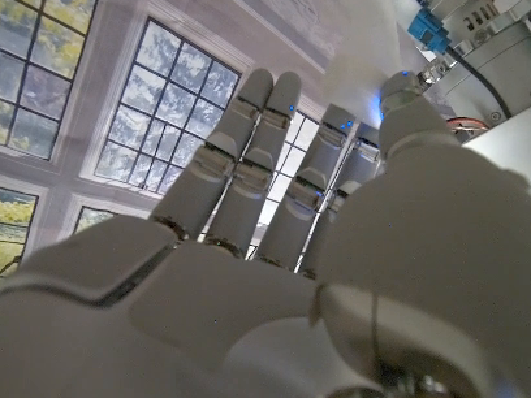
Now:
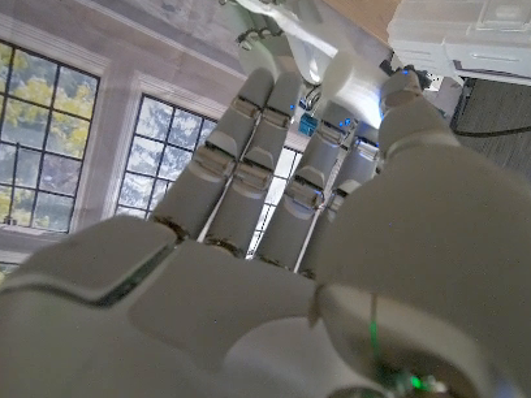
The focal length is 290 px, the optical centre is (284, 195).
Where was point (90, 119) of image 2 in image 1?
[85, 34]
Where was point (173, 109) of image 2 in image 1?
[181, 43]
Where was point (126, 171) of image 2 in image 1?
[121, 103]
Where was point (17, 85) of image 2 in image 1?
out of view
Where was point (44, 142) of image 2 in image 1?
[29, 51]
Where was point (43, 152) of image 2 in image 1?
[27, 63]
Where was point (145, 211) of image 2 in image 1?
[136, 151]
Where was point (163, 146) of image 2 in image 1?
[165, 82]
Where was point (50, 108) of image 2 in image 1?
[39, 11]
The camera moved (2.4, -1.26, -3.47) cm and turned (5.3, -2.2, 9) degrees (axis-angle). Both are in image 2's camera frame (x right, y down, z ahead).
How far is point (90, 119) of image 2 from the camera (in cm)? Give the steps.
Same point in image 1: (85, 34)
Lens distortion: small, but non-square pixels can throw off triangulation
Depth ≈ 48.4 cm
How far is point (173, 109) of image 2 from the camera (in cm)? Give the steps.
Same point in image 1: (181, 43)
Lens distortion: small, but non-square pixels can throw off triangulation
Depth ≈ 53.7 cm
